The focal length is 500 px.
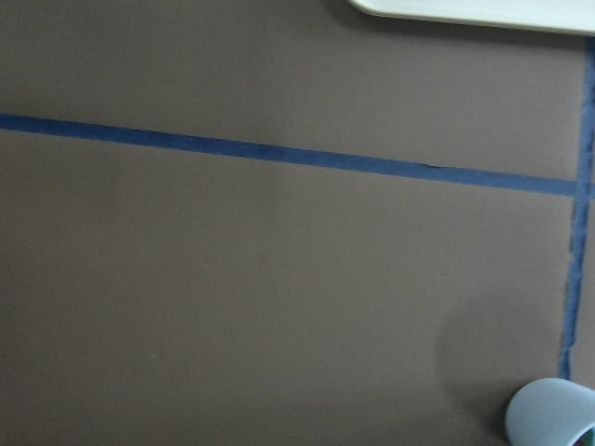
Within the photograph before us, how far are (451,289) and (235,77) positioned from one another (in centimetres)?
19.5

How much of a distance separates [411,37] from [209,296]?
0.693 feet

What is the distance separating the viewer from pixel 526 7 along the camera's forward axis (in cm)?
31.3

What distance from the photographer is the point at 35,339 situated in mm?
329

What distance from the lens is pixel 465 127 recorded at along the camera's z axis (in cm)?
31.9

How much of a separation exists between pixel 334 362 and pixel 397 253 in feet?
0.27

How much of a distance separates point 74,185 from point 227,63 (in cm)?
12.5

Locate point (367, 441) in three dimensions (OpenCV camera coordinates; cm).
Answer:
(4.6, 14.3, 33.0)

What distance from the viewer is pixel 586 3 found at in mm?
312

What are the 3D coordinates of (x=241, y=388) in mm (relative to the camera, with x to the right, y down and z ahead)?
(-36, 107, 329)

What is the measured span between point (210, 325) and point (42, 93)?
18.3cm

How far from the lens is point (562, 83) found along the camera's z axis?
31.6 centimetres

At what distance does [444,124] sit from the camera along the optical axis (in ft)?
1.05

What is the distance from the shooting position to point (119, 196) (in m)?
0.32

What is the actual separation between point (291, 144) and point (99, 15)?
0.480 feet

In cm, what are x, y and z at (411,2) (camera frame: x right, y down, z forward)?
(7.2, -14.0, 31.3)

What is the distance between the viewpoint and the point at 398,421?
329 millimetres

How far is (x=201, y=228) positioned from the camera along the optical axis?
324 millimetres
